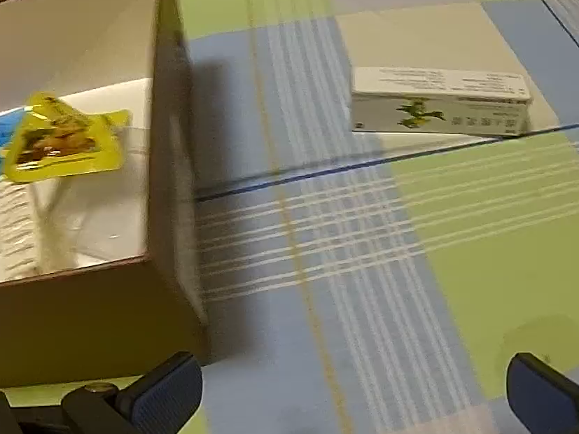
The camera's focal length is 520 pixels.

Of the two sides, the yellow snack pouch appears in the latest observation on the left.
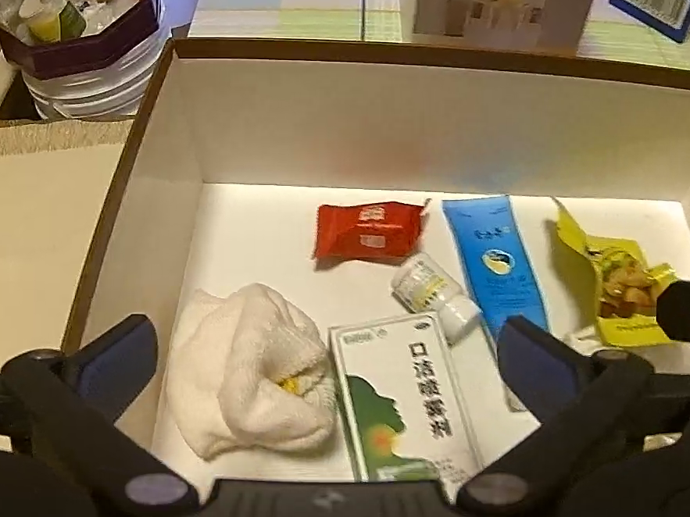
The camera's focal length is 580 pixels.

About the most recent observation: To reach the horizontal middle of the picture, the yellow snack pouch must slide left.
